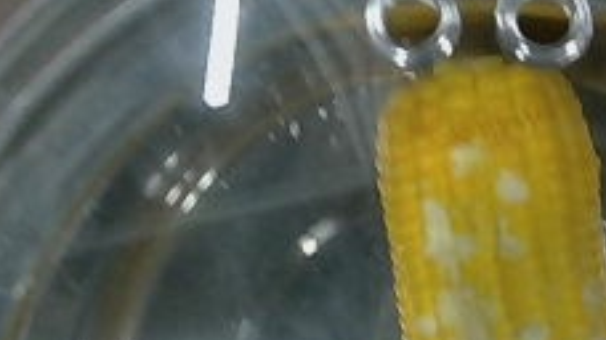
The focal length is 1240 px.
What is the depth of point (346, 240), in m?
0.323
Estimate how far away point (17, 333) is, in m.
0.257
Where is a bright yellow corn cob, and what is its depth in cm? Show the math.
Location: (485, 152)
Edges: (393, 263), (604, 234)
Size in pixels = √((604 − 393)² + (263 − 234)²) = 213 px
Real size ≈ 4.8 cm
Distance = focal length × real size ÷ size in pixels = 1240 × 4.8 ÷ 213 = 27.9 cm
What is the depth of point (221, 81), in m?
0.259
